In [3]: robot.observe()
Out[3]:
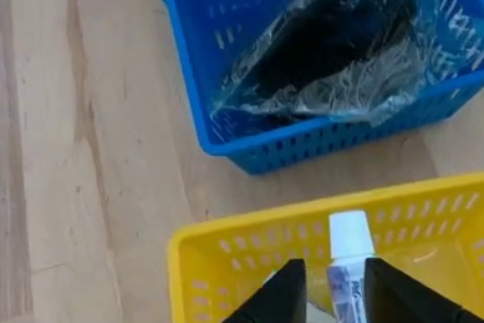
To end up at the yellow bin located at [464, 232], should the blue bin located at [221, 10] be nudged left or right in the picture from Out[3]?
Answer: right
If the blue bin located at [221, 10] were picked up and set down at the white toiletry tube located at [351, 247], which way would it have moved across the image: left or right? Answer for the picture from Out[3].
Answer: right
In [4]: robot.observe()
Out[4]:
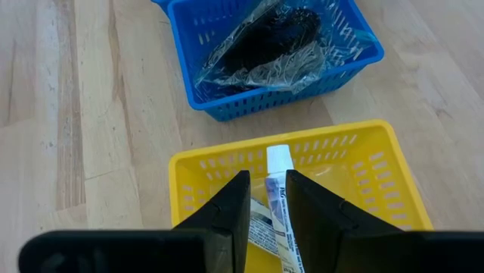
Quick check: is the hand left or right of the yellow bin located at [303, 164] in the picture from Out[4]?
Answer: left
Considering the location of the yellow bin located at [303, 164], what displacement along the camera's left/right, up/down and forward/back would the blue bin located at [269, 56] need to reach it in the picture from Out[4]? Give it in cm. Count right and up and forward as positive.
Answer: (3, -8, 2)
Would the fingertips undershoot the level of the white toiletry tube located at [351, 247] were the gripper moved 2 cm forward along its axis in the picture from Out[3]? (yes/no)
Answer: Yes.
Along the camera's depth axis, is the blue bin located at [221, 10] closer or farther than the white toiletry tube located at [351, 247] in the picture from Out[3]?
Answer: farther
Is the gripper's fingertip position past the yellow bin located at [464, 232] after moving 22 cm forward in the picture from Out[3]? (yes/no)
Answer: Yes.
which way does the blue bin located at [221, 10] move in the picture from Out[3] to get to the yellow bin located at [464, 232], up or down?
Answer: down
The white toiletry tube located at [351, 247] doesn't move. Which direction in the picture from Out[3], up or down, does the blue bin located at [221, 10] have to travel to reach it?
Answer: down
